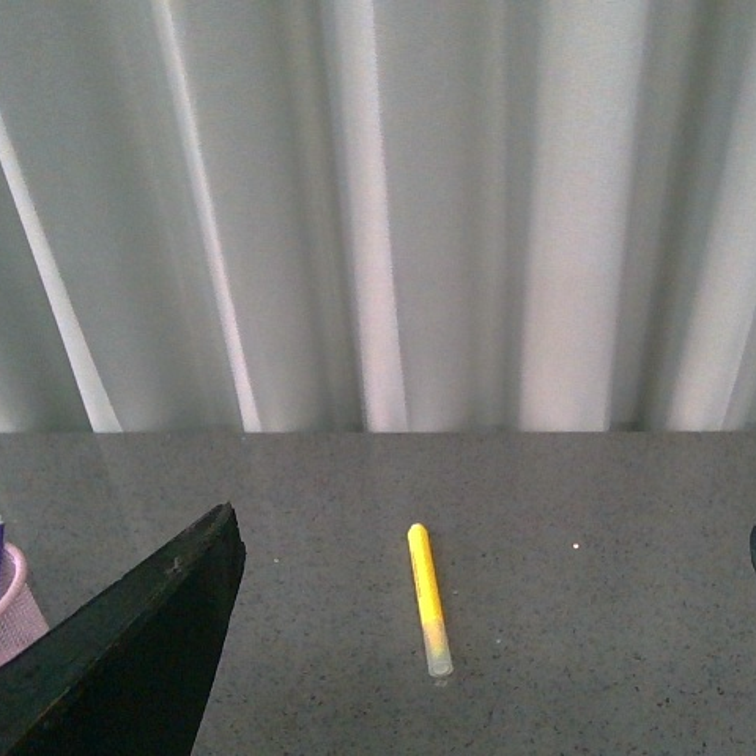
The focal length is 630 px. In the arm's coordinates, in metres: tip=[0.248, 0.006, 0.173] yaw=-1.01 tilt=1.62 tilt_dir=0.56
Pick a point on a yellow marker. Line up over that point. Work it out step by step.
Yellow marker: at (430, 613)
Spot straight below the gripper: below the image
Error right in the image ≈ -0.022 m
Error up in the image ≈ 0.235 m
Image right, in the arm's axes = (cos(yaw), sin(yaw)) = (cos(-1.01), sin(-1.01)) = (0.532, -0.847)
Image up, in the arm's axes = (-sin(yaw), cos(yaw)) = (0.847, 0.532)
Move = error right · image right + error up · image up = -0.022 · (0.532, -0.847) + 0.235 · (0.847, 0.532) = (0.187, 0.144) m
Goal = tip + move = (0.248, 0.006) + (0.187, 0.144) = (0.435, 0.150) m
Length of the move = √(0.187² + 0.144²) = 0.236 m
Already lined up (within 0.02 m)? 0.236 ≥ 0.02, so no
